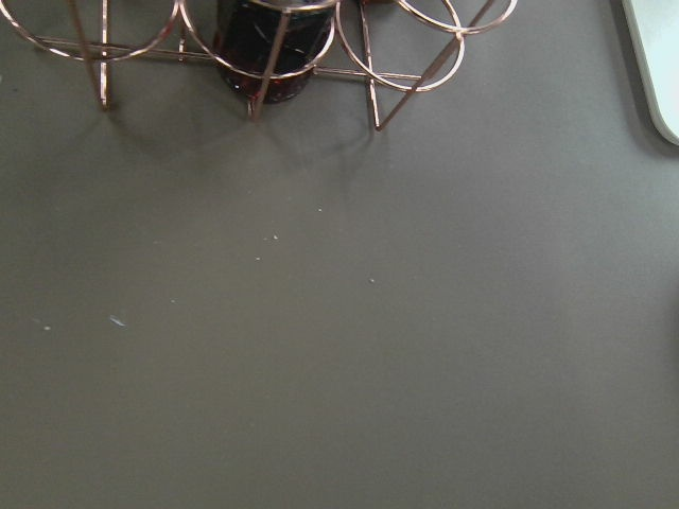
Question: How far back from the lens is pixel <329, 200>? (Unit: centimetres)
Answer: 33.6 cm

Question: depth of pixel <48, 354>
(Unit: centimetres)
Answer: 26.7 cm

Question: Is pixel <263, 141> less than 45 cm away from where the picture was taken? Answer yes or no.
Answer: Yes

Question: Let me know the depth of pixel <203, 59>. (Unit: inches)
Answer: 12.8 in

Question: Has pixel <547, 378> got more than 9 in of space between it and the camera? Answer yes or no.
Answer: Yes

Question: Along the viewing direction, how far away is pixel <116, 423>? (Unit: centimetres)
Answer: 27.1 cm

